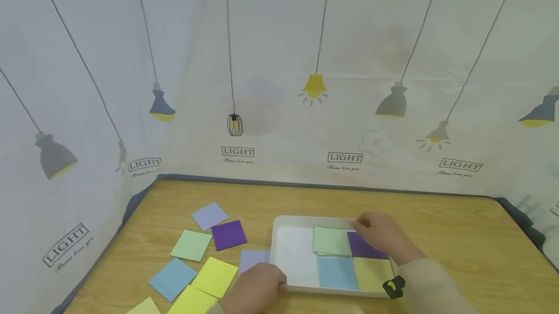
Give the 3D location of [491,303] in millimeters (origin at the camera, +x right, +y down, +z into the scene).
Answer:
(392, 304, 498)

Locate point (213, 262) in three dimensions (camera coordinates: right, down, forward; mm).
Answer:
(-148, 262, 566)

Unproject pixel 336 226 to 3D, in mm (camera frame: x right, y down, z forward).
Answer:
(139, 191, 637)

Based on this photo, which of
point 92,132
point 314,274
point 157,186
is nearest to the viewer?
point 92,132

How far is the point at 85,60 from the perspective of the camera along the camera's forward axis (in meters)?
0.447

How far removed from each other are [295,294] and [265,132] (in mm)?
417

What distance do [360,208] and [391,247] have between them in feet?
0.804

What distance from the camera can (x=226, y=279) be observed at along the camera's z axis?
0.541 meters

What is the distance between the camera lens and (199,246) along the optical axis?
593 millimetres

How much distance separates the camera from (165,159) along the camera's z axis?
69.8 centimetres

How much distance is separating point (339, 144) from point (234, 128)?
28.0cm

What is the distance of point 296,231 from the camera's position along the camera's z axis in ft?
2.016

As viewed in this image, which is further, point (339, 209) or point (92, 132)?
point (339, 209)

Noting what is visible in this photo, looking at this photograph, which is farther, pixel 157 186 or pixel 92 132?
pixel 157 186

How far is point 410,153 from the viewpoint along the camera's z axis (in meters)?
0.692

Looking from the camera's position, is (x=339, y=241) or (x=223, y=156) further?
(x=223, y=156)

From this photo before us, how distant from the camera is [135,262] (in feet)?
1.857

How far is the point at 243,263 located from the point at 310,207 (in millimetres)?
244

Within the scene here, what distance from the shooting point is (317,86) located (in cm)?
60.0

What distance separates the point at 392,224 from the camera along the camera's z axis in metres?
0.511

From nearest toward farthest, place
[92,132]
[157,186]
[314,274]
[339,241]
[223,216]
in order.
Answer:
[92,132] → [314,274] → [339,241] → [223,216] → [157,186]

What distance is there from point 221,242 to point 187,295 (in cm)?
13.9

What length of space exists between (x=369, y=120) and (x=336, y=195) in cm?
26.4
